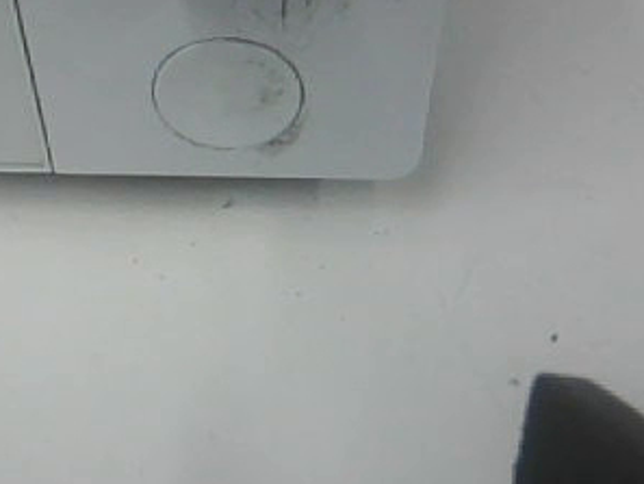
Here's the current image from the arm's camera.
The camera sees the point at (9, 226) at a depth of 28.4cm.
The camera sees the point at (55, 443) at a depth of 24.4cm.
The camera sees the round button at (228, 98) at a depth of 25.1cm.
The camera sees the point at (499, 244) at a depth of 28.7cm.
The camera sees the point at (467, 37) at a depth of 34.1cm.
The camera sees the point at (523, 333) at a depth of 27.0cm.
